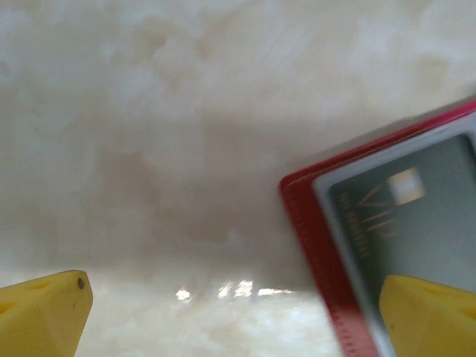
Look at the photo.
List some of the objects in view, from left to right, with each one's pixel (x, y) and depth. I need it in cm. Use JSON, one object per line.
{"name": "red leather card holder", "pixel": [303, 210], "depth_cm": 11.7}
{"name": "dark gray card", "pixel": [414, 213], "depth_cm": 11.2}

